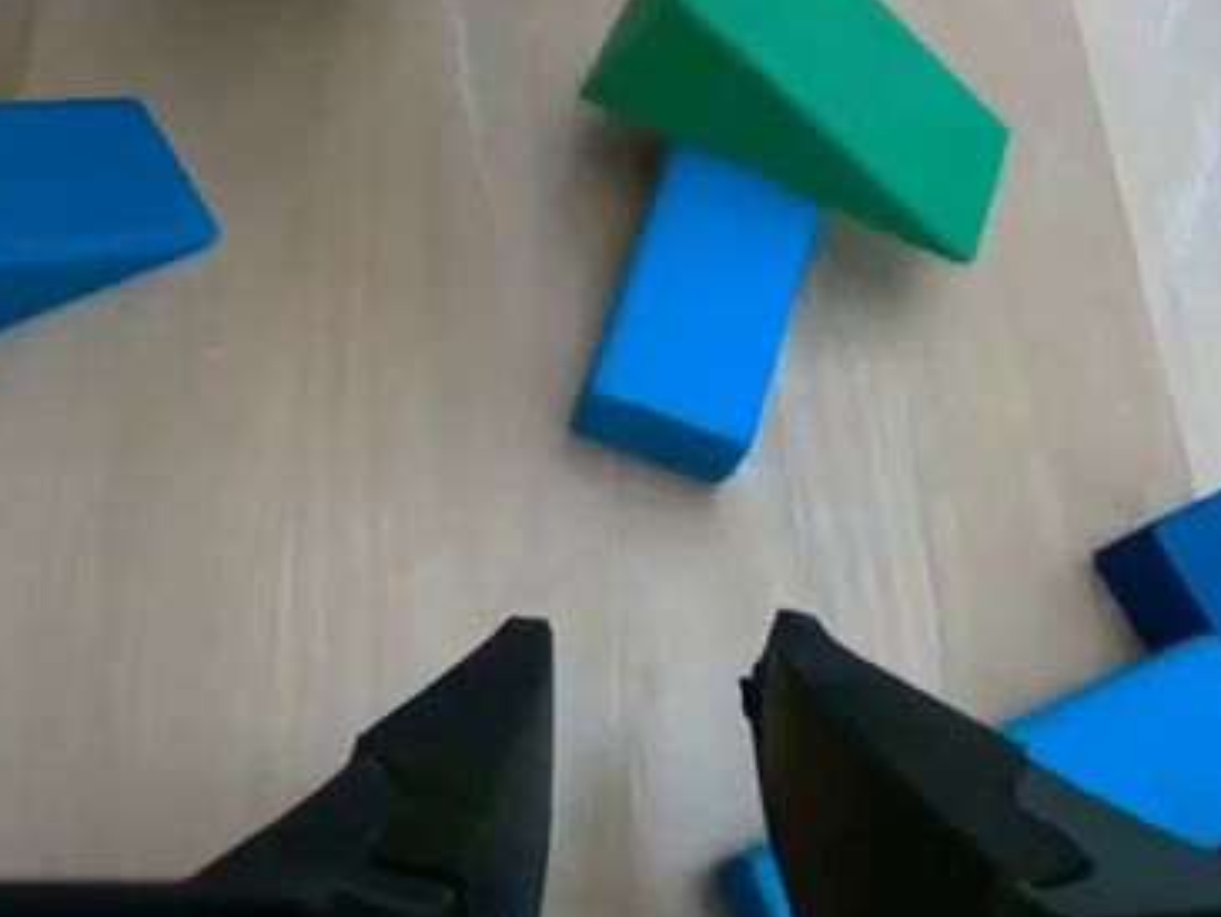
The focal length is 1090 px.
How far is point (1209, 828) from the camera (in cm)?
13.6
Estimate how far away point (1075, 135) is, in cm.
19.8
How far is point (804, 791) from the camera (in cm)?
8.7
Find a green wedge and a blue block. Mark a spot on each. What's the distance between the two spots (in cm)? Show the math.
Green wedge: pixel (801, 61), depth ≈ 15.2 cm
Blue block: pixel (690, 309), depth ≈ 15.3 cm
Difference across the image ≈ 3.8 cm
Depth difference = 15.3 - 15.2 = 0.1 cm
Total distance = √(difference across the image² + depth difference²) = √(3.8² + 0.1²) = 3.8 cm
